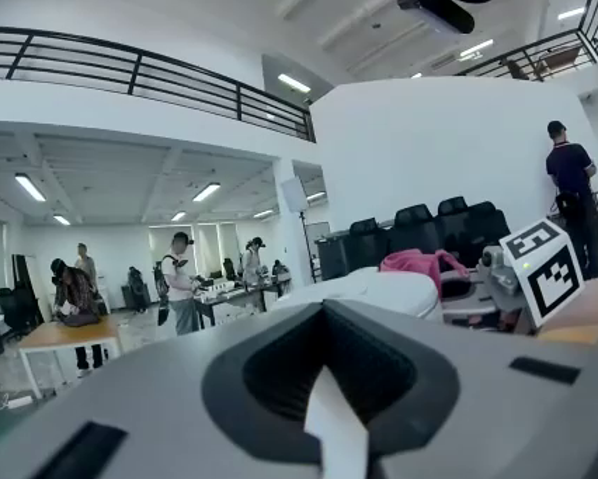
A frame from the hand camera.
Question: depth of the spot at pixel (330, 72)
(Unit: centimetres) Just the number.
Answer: 487.6

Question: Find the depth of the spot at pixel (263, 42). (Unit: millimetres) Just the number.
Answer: 3262

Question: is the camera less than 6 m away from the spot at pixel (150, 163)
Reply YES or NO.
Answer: YES

